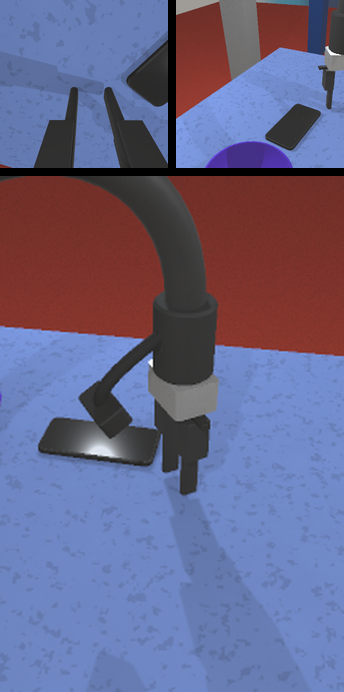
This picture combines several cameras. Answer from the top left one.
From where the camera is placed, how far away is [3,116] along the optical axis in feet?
0.588

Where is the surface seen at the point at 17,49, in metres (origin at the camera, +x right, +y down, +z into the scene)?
(-0.076, -0.040, 0.127)

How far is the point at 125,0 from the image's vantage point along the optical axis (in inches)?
4.15

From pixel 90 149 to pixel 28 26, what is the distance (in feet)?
0.753

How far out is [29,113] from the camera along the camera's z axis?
17.6cm

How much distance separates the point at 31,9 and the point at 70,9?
3.9 cm

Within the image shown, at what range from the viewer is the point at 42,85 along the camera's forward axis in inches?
5.94

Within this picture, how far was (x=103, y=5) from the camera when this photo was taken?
10.7 centimetres

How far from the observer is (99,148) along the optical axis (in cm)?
22.1

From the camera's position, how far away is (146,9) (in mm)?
109

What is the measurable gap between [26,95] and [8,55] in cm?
5.8

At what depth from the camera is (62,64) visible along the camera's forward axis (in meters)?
0.136

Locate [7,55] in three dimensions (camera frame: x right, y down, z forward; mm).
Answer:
(-91, -33, 131)

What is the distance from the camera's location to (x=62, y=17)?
11.2cm

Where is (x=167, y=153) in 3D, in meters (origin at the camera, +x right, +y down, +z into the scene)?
(0.167, 0.139, 0.229)

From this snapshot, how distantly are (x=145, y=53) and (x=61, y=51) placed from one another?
0.316ft

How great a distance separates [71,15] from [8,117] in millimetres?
180

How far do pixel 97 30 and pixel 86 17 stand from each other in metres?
0.016
